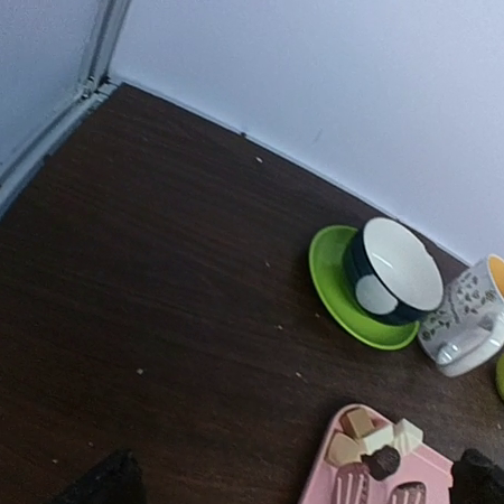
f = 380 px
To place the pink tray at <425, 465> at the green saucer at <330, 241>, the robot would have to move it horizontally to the left in the image.
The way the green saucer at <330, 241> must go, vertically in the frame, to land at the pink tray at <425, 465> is down.
